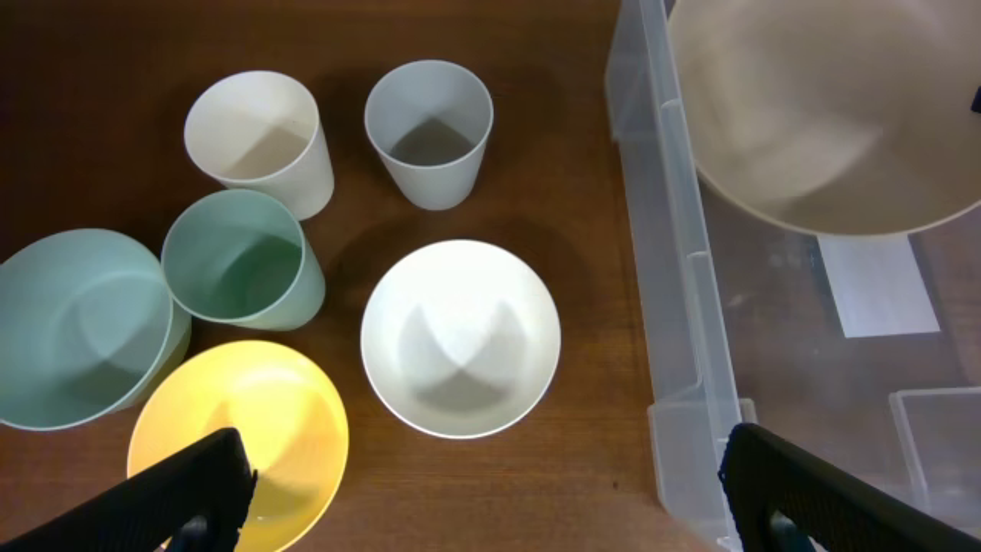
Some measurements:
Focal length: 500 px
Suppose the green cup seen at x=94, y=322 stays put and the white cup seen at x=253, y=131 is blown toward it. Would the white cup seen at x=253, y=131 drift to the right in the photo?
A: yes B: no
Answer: B: no
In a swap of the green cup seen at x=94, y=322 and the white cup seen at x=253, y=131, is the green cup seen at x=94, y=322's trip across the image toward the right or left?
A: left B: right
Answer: B: right
